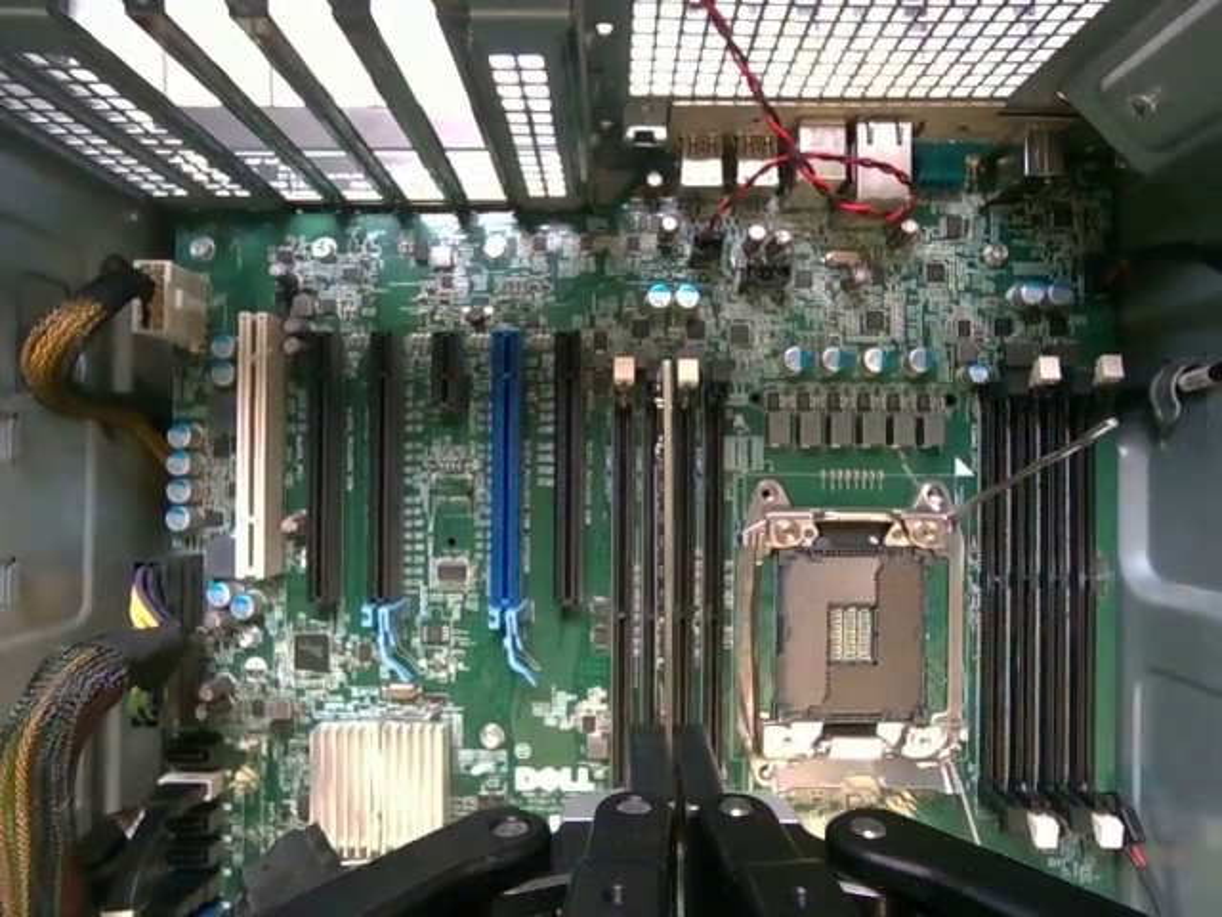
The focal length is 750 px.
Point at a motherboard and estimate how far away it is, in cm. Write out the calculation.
Pixel: (527, 488)
Edge pixels: (167, 518), (1114, 529)
Size in the image = √((1114 − 167)² + (529 − 518)²) = 947 px
Real size ≈ 31.8 cm
Depth = focal length × real size / size in the image = 750 × 31.8 / 947 = 25.2 cm
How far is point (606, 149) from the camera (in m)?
0.245
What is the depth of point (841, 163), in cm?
22.7
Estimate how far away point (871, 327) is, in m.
0.255
